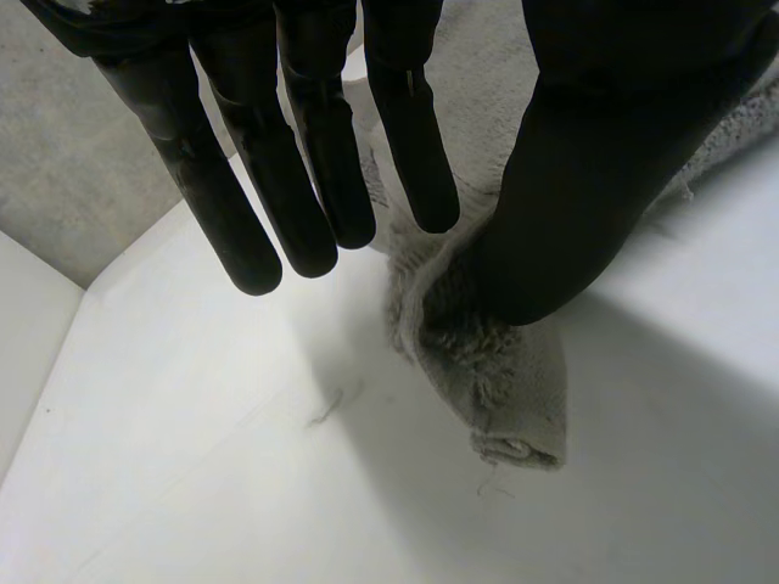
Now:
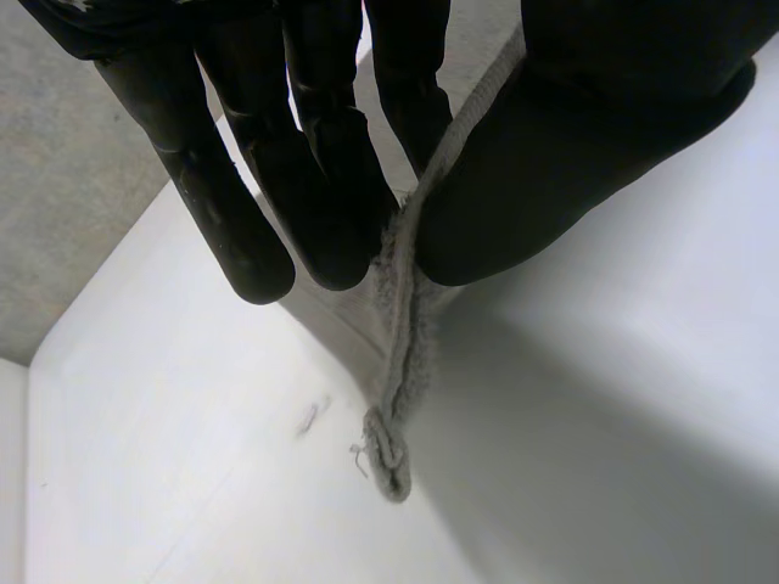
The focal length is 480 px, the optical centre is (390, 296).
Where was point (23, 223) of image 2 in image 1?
[112, 144]
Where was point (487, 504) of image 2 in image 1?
out of view
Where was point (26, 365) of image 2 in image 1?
[84, 288]
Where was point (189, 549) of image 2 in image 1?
[135, 540]
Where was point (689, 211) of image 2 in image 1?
out of view
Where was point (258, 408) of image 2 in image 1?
[271, 376]
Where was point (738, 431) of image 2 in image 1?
out of view
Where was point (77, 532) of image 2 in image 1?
[50, 472]
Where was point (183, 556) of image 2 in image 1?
[126, 547]
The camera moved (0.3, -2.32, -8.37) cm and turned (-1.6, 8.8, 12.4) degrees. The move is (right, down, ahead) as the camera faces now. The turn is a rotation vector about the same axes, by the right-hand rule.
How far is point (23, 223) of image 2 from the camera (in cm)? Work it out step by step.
Match in image 1: (112, 144)
Lens distortion: small
Corrected for the turn = (112, 144) rotated by (1.6, -8.8, -12.4) degrees = (-32, 190)
Parallax in x = -32 - 23 = -55 px
Pixels from centre = -32 - 390 = -422 px
Depth = (focal length × move right - pixels from centre × move ahead) / parallax = (480 × 0.3 - (-422) × (-8.37)) / (-55) = (144 - 3532.14) / (-55) = -3388.14 / (-55) = 61.6 cm
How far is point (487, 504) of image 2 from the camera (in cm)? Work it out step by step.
Match in image 1: out of view, so can't triangulate
Estimated depth ≈ 17.8 cm
